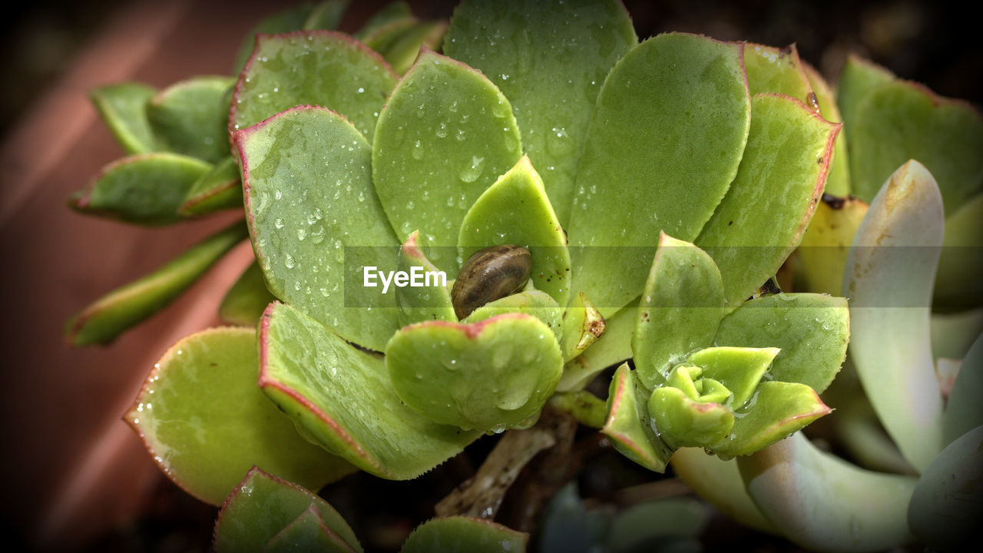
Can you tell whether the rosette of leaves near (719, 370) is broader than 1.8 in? no
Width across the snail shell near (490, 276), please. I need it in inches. roughly 0.3 in
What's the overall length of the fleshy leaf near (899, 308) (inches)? roughly 1.9 in
